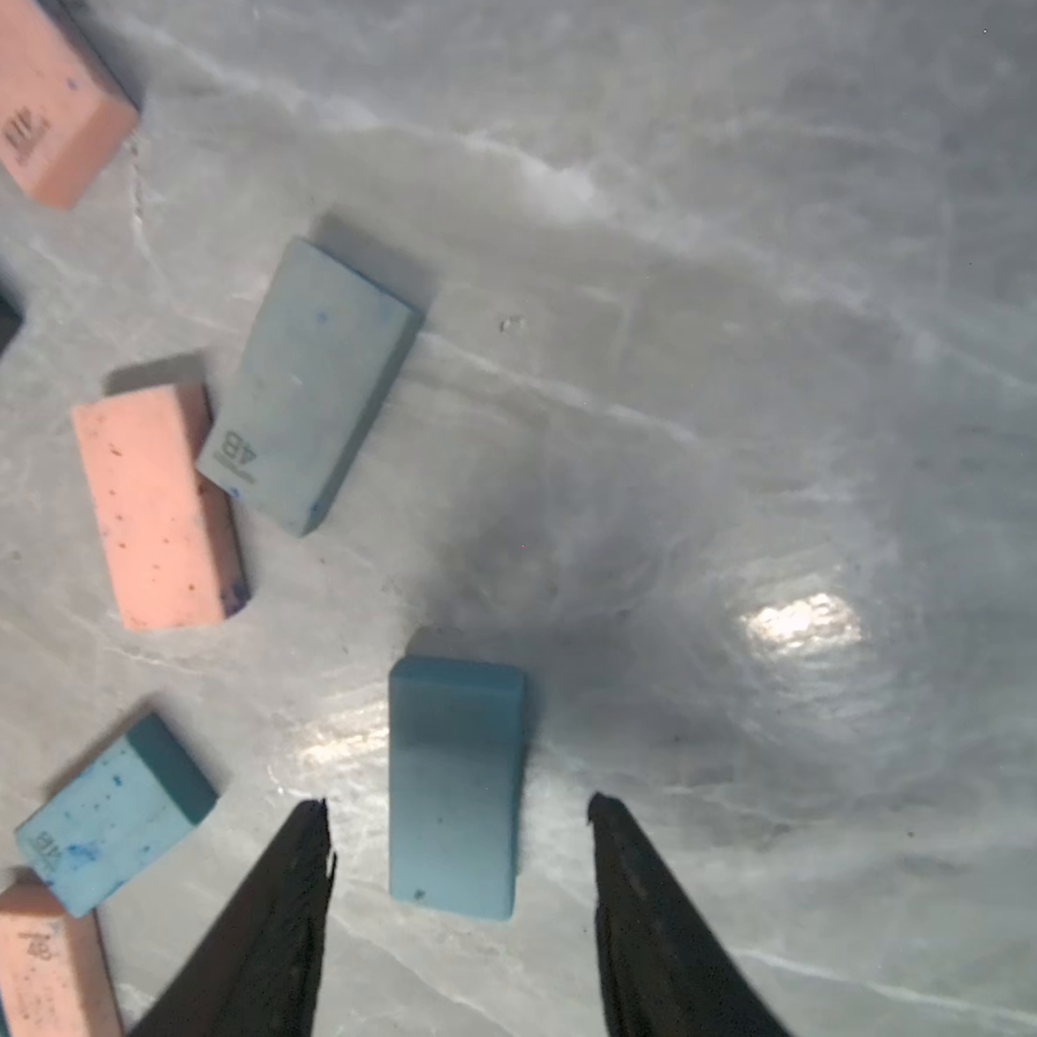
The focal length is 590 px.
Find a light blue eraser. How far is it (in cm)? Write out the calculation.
Position in the image: (455, 791)
Edge pixels: (447, 911), (461, 660)
Size in pixels = √((461 − 447)² + (911 − 660)²) = 251 px
Physical size ≈ 4.7 cm
Depth = focal length × physical size / size in pixels = 590 × 4.7 / 251 = 11.0 cm
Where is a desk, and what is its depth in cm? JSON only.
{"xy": [917, 345], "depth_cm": 9.4}
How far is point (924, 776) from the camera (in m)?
0.10
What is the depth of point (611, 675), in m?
0.11
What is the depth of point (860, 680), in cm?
10.3
